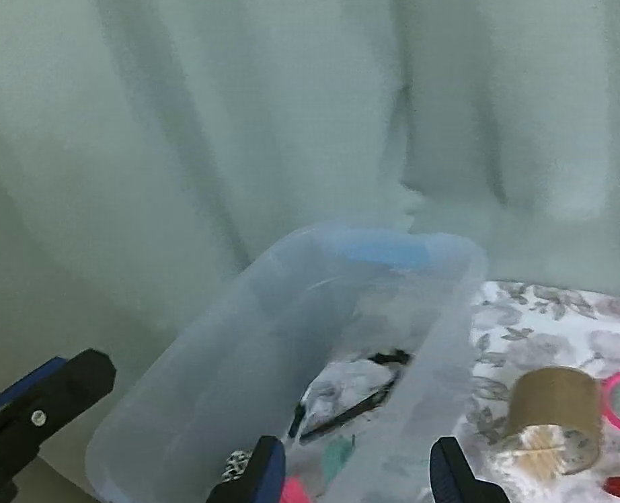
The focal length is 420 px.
how far away is point x=490, y=278 from the camera in this shot
47.7 centimeters
how far away is point x=512, y=426 from the camera in this shot
25.9 centimeters
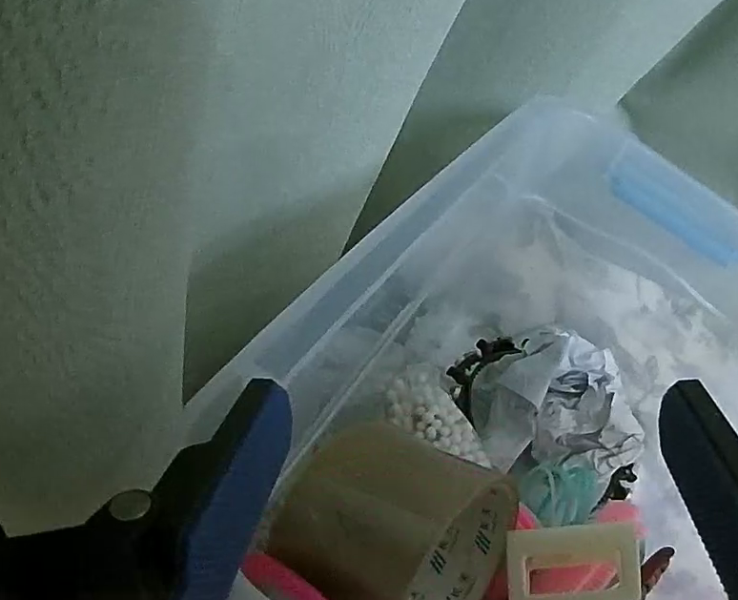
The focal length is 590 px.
how far away is point x=696, y=47 from the camera in this shot
33.5 centimeters
how far away is point x=578, y=153 from the camera in this shot
27.8 centimeters
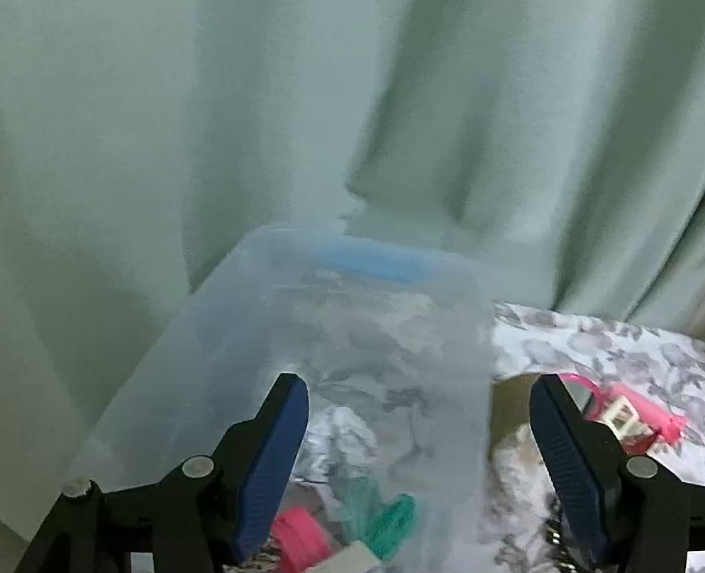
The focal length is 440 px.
how far away is point x=669, y=455 from the camera in this shot
35.6 centimeters
how far away is point x=372, y=152 from the camera in this shot
46.8 centimeters
